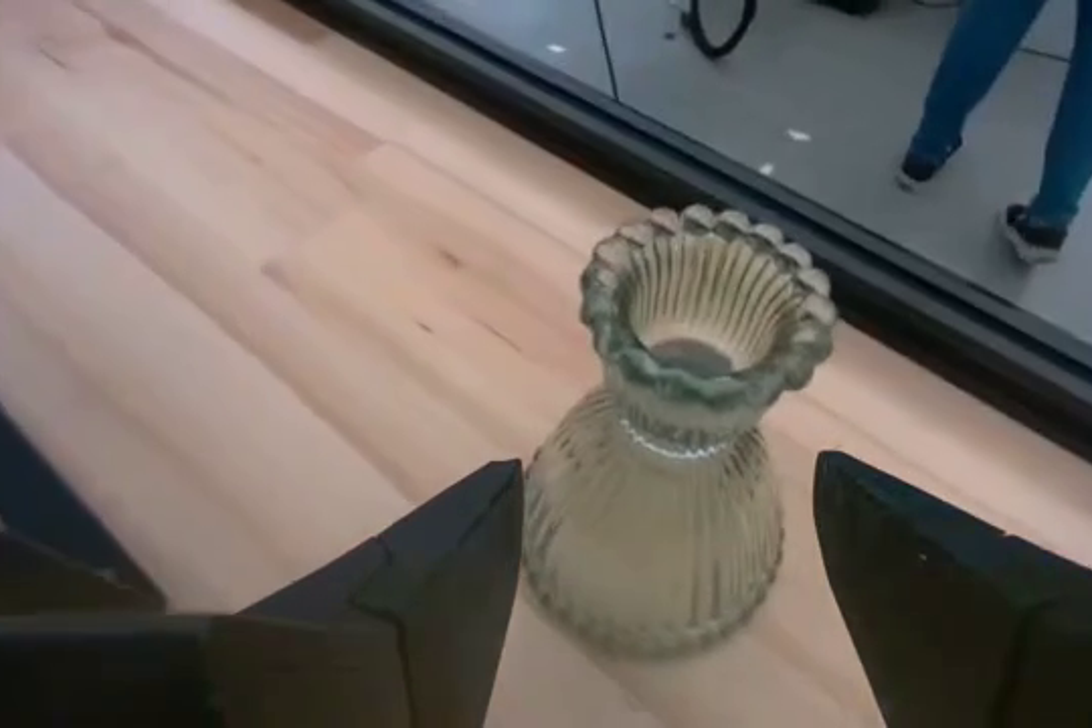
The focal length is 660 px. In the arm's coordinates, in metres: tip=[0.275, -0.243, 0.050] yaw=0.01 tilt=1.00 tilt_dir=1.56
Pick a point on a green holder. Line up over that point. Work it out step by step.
Green holder: at (670, 476)
Going straight down, the gripper lands at: (677, 479)
Gap right in the picture ≈ 0.000 m
Gap up in the picture ≈ 0.008 m
Picture right, in the arm's axes = (cos(yaw), sin(yaw)) = (cos(0.01), sin(0.01)) = (1.000, 0.010)
Picture up, in the arm's axes = (-sin(yaw), cos(yaw)) = (-0.010, 1.000)
Move = gap right × picture right + gap up × picture up = 0.000 × (1.000, 0.010) + 0.008 × (-0.010, 1.000) = (0.000, 0.008) m
Target = tip + move = (0.275, -0.243) + (0.000, 0.008) = (0.275, -0.235) m
Length of the move = √(0.000² + 0.008²) = 0.008 m
Lined up before moving (within 0.02 m)? 0.008 < 0.02, so yes
